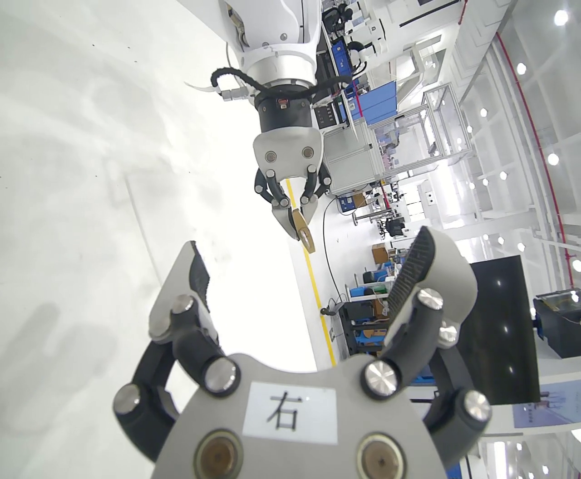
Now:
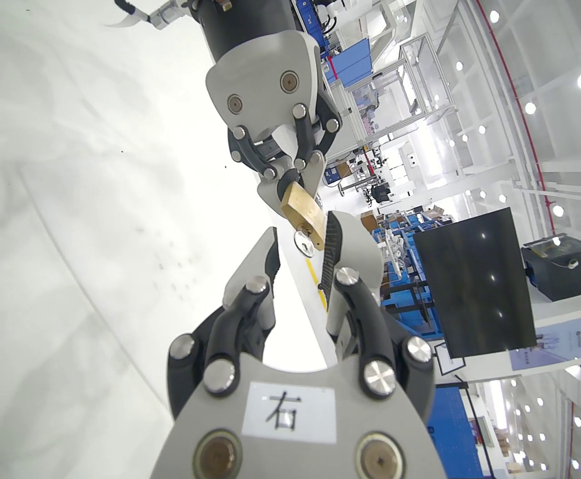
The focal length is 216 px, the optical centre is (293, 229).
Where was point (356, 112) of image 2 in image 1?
[376, 148]
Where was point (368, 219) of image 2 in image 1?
[379, 251]
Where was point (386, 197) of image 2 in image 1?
[400, 232]
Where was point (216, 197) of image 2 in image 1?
[248, 213]
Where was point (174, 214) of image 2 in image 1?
[218, 222]
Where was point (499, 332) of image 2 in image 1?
[507, 385]
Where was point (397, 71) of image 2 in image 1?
[419, 115]
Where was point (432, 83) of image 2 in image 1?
[453, 128]
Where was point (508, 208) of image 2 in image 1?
[518, 256]
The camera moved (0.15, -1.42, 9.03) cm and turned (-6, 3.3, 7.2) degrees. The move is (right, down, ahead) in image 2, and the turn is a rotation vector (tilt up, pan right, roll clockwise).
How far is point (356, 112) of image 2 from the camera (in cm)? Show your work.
Same point in image 1: (376, 148)
Lens distortion: small
Corrected for the turn = (376, 148) rotated by (6, -3.3, -7.2) degrees = (353, 113)
Parallax in x = 353 − 356 = -3 px, too small to triangulate
Depth ≈ 300.0 cm
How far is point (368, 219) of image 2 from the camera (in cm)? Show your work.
Same point in image 1: (379, 251)
Lens distortion: small
Corrected for the turn = (379, 251) rotated by (6, -3.3, -7.2) degrees = (365, 218)
Parallax in x = 365 − 368 = -3 px, too small to triangulate
Depth ≈ 650.4 cm
